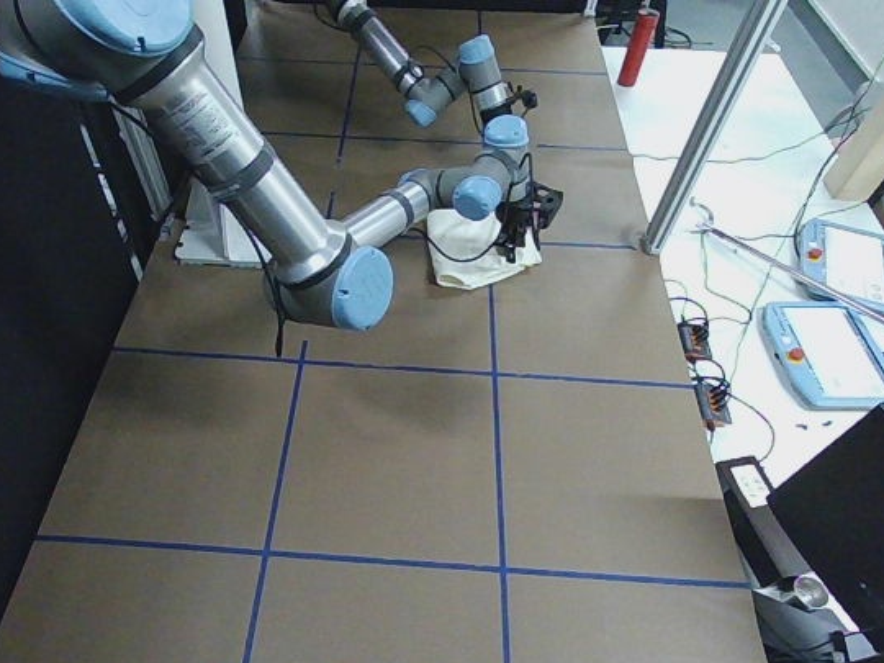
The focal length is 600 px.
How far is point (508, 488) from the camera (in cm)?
108.7
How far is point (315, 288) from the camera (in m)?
0.798
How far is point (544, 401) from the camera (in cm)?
119.4
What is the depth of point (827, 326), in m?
1.423
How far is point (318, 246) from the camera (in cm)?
77.8
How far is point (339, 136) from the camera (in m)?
1.706
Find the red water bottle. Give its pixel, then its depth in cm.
(639, 45), 195.0 cm
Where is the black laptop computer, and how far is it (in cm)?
(843, 513), 87.6 cm
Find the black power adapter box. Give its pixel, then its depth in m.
(770, 554), 1.067 m
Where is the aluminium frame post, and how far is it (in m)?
(758, 28), 1.019 m
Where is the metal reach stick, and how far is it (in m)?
(789, 267), 1.530 m
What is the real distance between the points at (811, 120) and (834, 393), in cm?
116.3
